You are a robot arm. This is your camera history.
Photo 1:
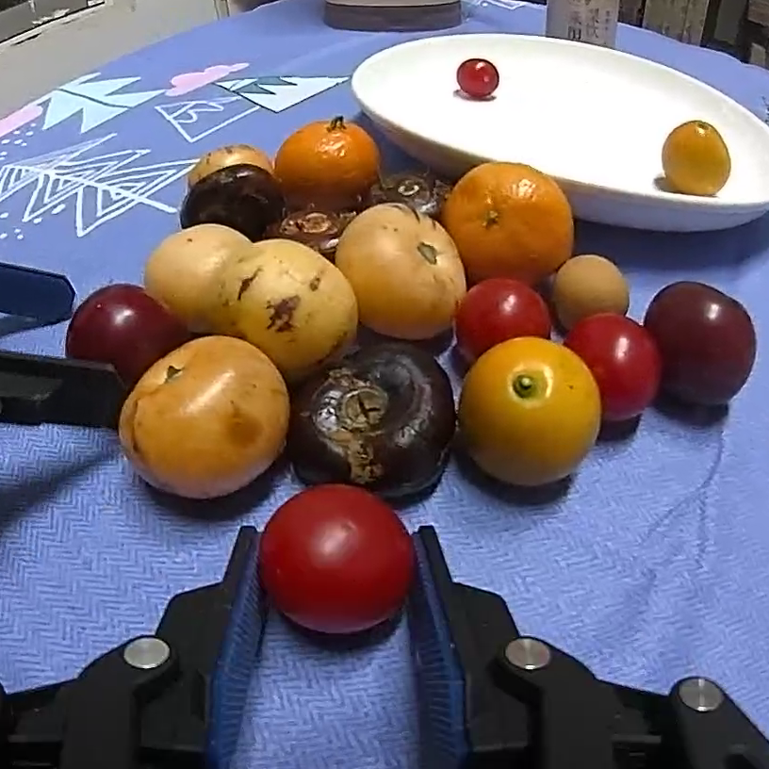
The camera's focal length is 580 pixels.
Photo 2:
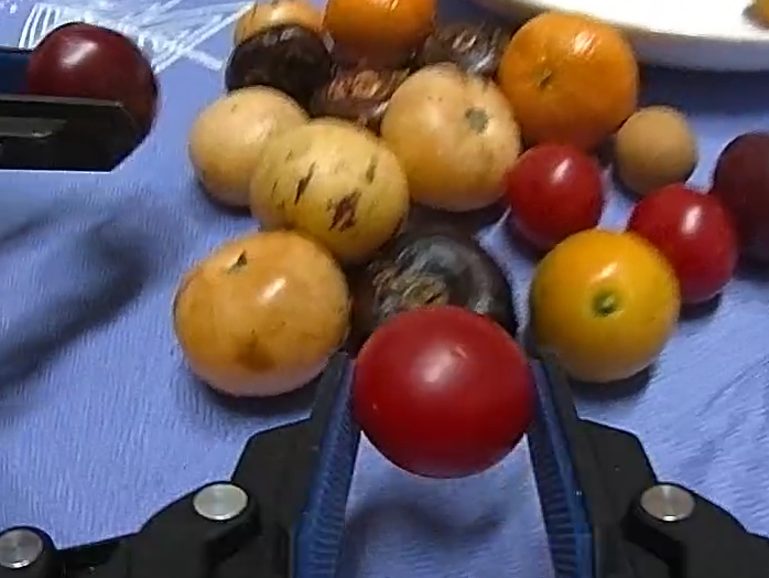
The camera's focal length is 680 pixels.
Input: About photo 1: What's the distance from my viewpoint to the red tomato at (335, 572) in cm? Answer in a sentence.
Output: The camera's distance to the red tomato at (335, 572) comes out to 10.0 cm.
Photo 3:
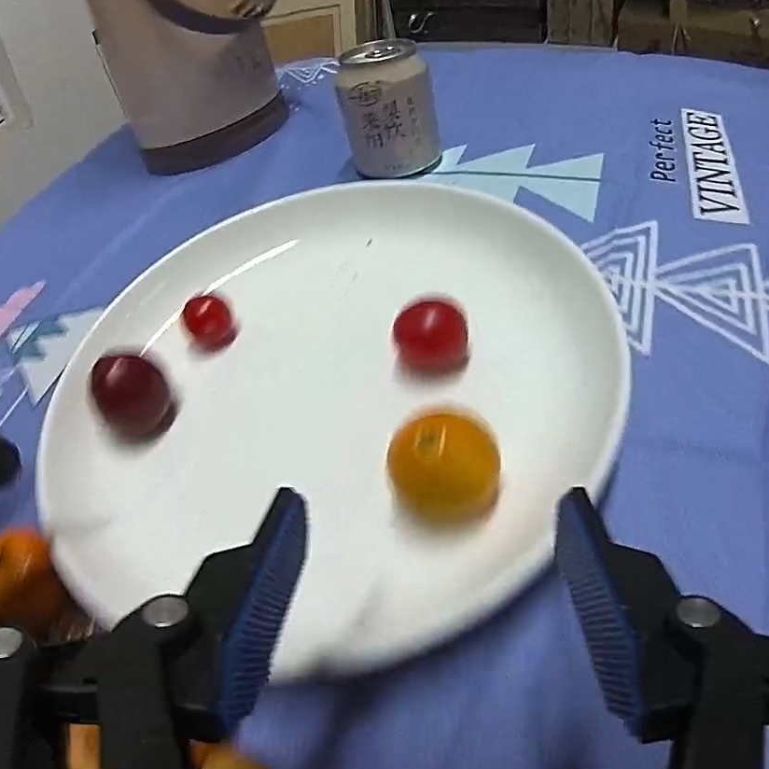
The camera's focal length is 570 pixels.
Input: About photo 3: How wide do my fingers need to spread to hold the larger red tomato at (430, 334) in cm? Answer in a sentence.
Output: For the larger red tomato at (430, 334), the width is 3.1 cm.
